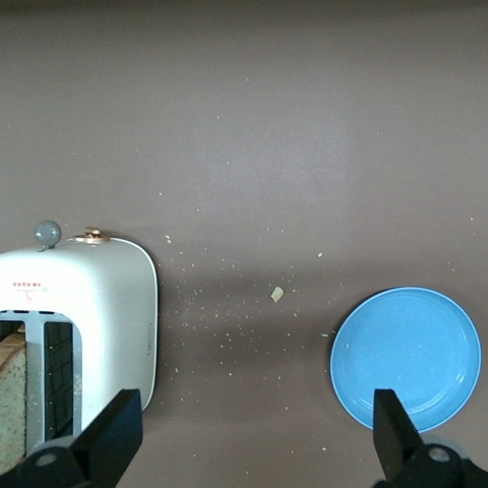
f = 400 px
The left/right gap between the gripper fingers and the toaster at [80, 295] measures 17 cm to the left.
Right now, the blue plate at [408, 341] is 40 cm from the gripper tips.
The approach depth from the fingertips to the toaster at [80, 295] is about 18 cm.
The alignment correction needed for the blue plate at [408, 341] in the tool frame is 17 cm to the right and 9 cm down.
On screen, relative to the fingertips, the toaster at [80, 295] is higher.
